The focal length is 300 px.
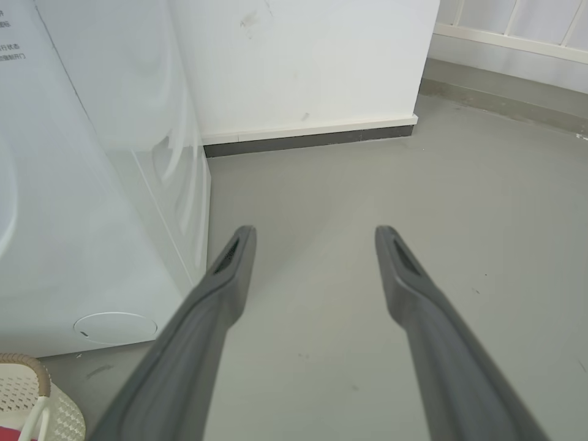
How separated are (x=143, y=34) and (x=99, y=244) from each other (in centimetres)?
30.5

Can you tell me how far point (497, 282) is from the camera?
0.619m

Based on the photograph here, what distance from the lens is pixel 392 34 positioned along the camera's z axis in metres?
0.793

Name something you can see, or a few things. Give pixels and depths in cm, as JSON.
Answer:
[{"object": "washing machine", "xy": [12, 245], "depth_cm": 33.1}]

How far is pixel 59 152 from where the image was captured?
269 millimetres

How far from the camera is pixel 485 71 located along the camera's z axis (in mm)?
1329

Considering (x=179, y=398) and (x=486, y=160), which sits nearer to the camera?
(x=179, y=398)

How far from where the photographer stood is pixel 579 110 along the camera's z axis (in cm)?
105.1

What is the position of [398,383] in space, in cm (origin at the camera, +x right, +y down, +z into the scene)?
(17.3, 27.0, 49.4)

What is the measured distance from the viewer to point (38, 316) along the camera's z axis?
1.407 feet

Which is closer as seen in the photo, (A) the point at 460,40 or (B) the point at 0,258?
(B) the point at 0,258

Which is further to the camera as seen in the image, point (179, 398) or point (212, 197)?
point (212, 197)

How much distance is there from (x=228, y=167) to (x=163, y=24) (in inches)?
16.52

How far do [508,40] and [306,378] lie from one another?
58.03 inches

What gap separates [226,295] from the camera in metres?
0.085

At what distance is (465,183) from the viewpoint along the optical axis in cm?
84.9

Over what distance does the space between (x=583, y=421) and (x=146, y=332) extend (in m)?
0.717

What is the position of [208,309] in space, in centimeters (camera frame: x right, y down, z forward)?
(-2.2, 2.3, 7.9)
